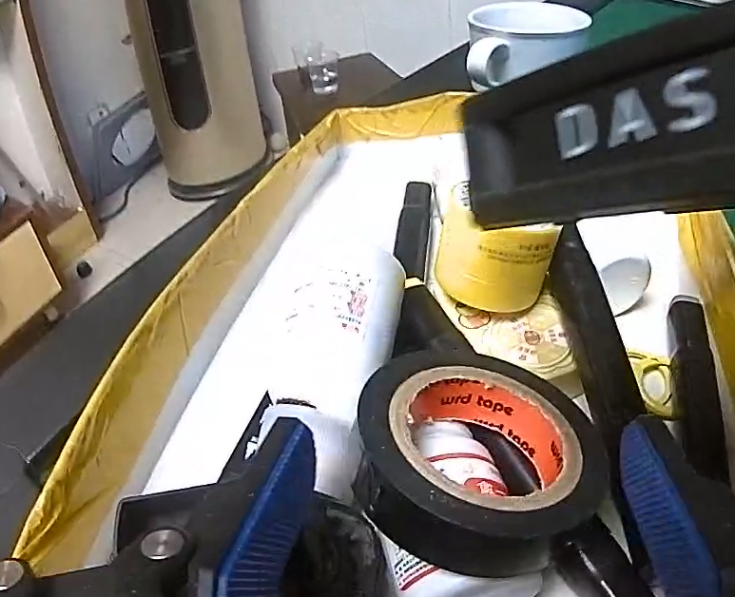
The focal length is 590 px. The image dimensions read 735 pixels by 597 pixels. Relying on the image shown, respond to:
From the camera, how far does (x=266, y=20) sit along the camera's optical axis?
69.67 inches

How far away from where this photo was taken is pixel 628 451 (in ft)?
0.34

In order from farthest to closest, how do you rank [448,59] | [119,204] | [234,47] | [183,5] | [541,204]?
[119,204] > [234,47] > [183,5] > [448,59] > [541,204]

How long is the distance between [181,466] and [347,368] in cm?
6.9

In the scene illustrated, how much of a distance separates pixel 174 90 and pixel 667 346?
5.562 ft

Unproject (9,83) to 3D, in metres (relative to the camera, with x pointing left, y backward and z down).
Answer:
(1.095, -1.419, -0.606)

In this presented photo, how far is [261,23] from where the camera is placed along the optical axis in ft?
5.87

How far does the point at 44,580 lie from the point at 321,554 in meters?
0.06

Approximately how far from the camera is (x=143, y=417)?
169mm

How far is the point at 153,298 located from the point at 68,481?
0.13m

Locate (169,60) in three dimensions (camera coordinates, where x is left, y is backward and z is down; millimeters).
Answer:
(595, -1534, -672)

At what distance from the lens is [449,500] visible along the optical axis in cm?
10.4

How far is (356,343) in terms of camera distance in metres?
0.15

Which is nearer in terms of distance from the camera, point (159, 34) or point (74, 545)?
point (74, 545)

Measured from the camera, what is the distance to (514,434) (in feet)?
0.46

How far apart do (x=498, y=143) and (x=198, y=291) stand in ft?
0.49

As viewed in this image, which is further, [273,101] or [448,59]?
[273,101]

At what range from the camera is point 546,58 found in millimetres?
322

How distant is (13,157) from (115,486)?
178.6 cm

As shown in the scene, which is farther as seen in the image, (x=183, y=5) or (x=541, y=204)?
(x=183, y=5)

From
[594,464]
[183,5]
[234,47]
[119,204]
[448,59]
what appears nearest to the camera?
[594,464]

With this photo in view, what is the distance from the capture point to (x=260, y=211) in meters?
0.24

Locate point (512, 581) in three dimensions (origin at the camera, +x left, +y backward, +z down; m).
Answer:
(-0.029, -0.113, 0.062)
